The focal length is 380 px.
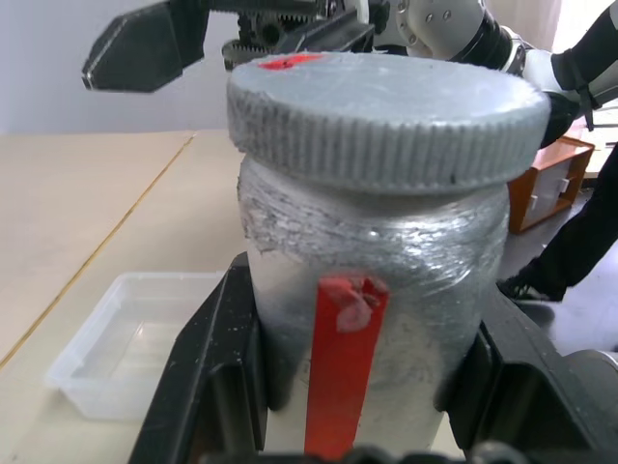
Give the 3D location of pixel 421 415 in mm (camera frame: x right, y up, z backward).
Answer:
(21, -34, -71)

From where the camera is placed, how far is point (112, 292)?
29.7 cm

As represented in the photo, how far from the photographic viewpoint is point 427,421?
0.07 metres

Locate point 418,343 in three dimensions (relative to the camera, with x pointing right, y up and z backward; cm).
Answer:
(1.7, -1.8, -6.0)

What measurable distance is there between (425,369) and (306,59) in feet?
0.20

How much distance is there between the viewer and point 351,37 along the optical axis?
0.12 metres

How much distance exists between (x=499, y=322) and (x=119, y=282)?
30.5 centimetres

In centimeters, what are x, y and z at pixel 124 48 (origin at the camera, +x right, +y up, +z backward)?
(-6.0, 6.0, -12.1)

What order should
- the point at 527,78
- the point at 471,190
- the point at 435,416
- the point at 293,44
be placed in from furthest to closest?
the point at 527,78, the point at 293,44, the point at 435,416, the point at 471,190

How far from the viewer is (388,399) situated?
0.218 feet

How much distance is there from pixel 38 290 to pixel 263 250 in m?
0.38

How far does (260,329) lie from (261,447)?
0.02 meters

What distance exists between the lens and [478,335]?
0.218 ft

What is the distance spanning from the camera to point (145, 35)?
12.9 cm

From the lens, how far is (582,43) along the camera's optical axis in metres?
0.29

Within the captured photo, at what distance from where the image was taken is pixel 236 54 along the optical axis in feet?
0.51

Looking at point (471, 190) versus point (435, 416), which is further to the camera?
point (435, 416)

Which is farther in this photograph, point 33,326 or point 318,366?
point 33,326

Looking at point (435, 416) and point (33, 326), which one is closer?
point (435, 416)

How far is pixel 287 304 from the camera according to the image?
0.06 meters

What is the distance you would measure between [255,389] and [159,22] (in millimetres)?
131

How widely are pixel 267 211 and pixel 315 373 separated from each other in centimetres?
2.8

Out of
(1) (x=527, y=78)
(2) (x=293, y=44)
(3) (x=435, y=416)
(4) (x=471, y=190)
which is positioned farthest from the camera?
(1) (x=527, y=78)
